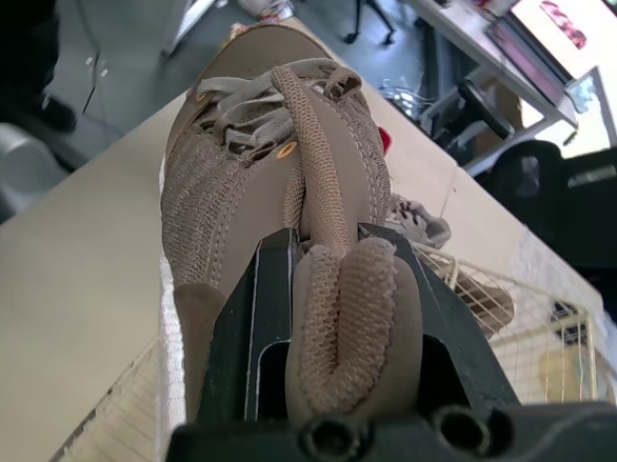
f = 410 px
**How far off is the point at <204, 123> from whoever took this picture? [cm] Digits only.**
15.3

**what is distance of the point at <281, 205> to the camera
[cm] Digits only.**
10.7

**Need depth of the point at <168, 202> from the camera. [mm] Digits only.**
142

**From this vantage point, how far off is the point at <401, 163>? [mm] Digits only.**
651

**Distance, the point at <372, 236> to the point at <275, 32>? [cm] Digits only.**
13.6

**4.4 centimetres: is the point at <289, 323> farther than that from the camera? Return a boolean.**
True

